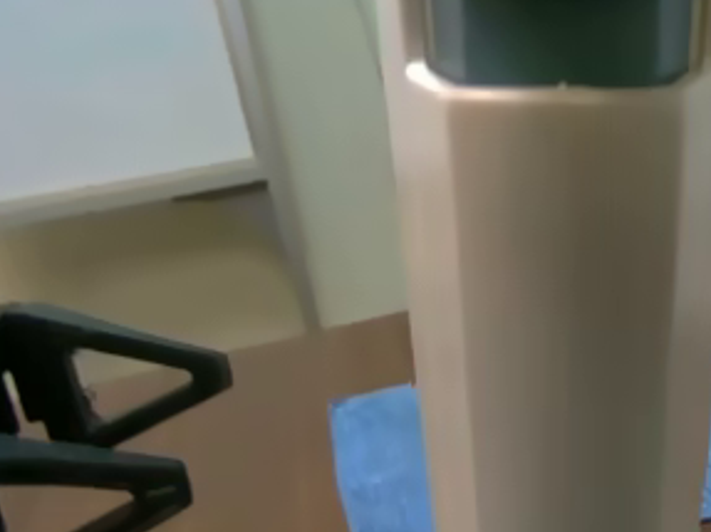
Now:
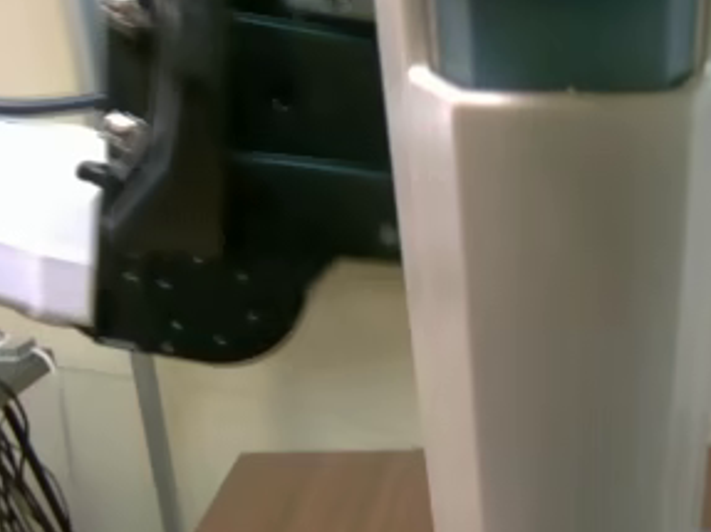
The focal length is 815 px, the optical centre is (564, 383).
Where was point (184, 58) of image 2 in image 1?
moved
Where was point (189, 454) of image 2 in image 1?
out of view
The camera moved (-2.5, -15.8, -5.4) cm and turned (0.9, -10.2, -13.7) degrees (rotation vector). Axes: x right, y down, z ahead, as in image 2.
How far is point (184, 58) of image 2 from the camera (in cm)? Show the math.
Same point in image 1: it moved, so can't triangulate
Depth ≈ 15.9 cm
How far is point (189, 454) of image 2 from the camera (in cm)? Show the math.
Same point in image 1: out of view, so can't triangulate
Depth ≈ 169.8 cm
